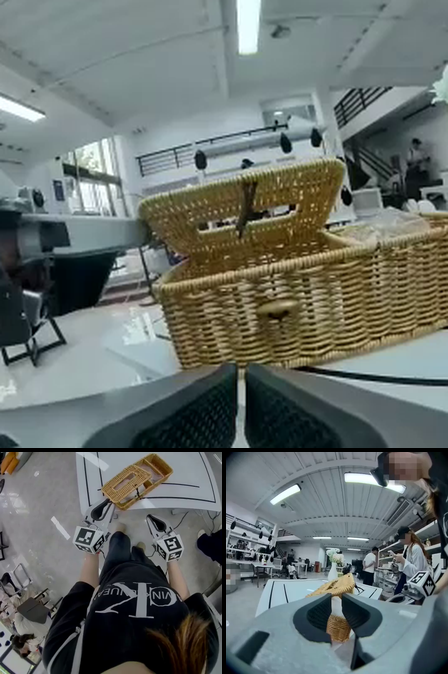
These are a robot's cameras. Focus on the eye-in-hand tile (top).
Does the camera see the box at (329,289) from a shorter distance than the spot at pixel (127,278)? Yes.
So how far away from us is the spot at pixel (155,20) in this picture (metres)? 2.176
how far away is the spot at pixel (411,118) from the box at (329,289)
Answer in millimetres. 6680
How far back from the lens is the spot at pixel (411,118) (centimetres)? 472.6
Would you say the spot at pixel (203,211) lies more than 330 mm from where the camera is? No.
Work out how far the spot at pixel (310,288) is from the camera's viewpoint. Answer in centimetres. 19.4
